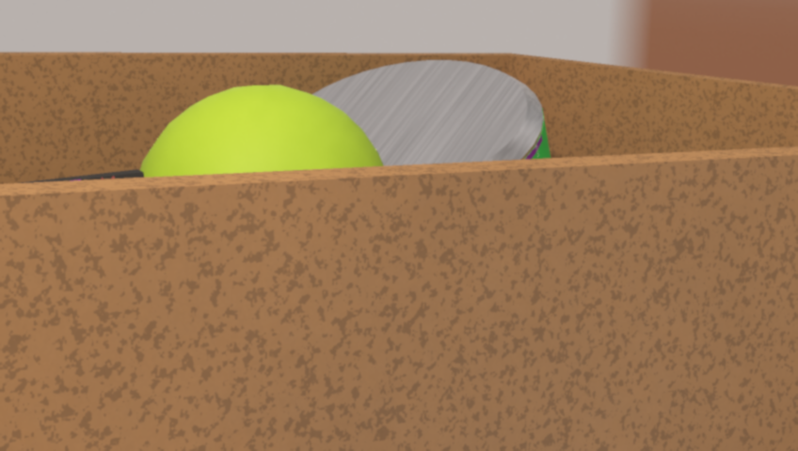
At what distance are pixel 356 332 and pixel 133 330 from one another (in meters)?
0.040

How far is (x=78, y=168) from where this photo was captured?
0.522 m

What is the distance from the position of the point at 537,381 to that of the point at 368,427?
0.037 m

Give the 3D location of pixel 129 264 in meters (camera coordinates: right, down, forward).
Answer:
(-0.039, 0.006, 0.250)

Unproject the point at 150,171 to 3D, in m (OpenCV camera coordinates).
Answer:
(-0.056, -0.012, 0.392)

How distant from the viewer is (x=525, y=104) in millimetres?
505

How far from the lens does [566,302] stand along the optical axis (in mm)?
305

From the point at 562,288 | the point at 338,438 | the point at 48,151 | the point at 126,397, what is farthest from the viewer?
the point at 48,151

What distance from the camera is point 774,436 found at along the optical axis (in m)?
0.345

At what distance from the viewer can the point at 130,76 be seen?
52.8 centimetres

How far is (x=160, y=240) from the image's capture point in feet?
0.830

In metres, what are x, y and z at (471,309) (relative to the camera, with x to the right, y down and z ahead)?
(0.012, 0.014, 0.292)

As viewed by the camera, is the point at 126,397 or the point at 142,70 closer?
the point at 126,397

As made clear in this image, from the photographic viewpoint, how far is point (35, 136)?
0.512 m

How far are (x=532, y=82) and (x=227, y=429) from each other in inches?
14.19

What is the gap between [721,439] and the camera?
0.336 meters

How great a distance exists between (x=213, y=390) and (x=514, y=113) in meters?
0.254

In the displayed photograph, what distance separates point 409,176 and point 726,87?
280 mm

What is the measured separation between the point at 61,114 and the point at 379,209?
26.0cm

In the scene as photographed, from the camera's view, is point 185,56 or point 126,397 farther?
point 185,56

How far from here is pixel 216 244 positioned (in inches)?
10.20

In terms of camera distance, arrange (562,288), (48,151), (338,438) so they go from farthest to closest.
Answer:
(48,151)
(562,288)
(338,438)

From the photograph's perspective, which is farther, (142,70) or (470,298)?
(142,70)
